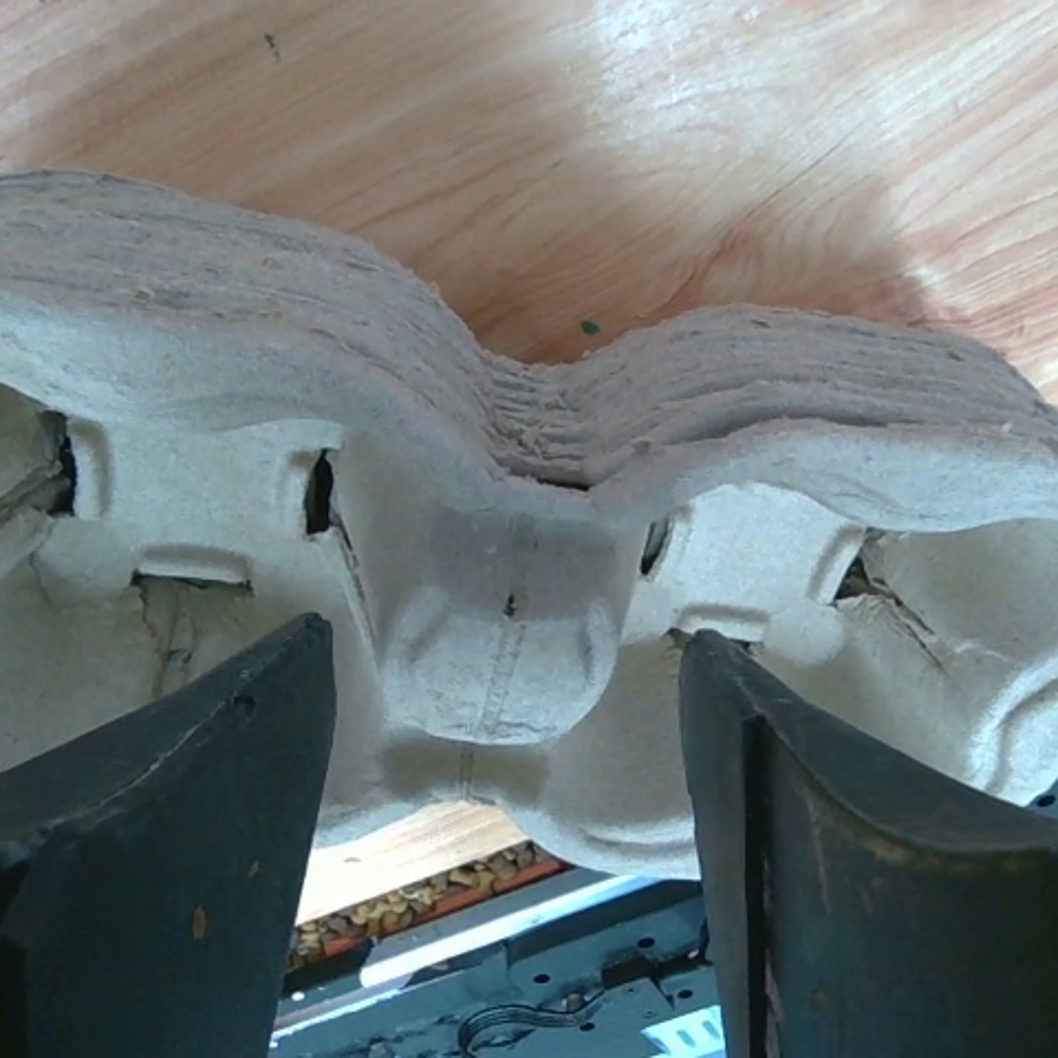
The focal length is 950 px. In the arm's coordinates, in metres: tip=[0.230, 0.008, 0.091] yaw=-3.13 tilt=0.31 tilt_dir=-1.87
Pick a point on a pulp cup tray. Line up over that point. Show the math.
Pulp cup tray: pixel (168, 331)
Going straight down, the gripper lands at: (503, 638)
Gap right in the image ≈ -0.037 m
Gap up in the image ≈ 0.056 m
Image right, in the arm's axes = (cos(yaw), sin(yaw)) = (cos(-3.13), sin(-3.13)) = (-1.000, -0.012)
Image up, in the arm's axes = (-sin(yaw), cos(yaw)) = (0.012, -1.000)
Move = gap right * image right + gap up * image up = -0.037 * (-1.000, -0.012) + 0.056 * (0.012, -1.000) = (0.038, -0.056) m
Goal = tip + move = (0.230, 0.008) + (0.038, -0.056) = (0.268, -0.048) m
Length of the move = sqrt(0.038^2 + (-0.056)^2) = 0.068 m
Already lined up (within 0.02 m)? 0.068 >= 0.02, so no
